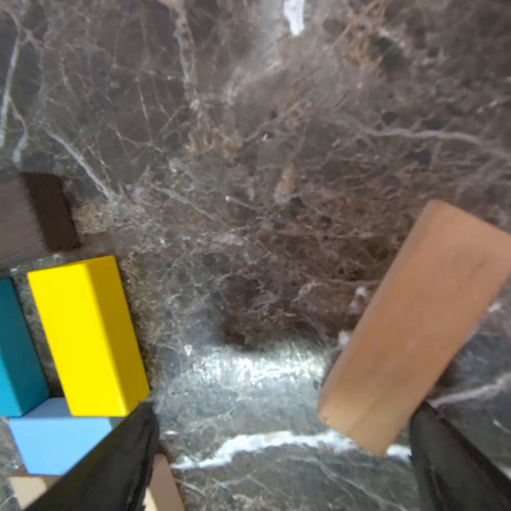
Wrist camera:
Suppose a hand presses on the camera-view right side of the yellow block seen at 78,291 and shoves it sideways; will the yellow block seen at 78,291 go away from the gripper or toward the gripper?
Away from the gripper.
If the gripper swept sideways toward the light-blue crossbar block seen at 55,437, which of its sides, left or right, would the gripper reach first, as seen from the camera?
Right.
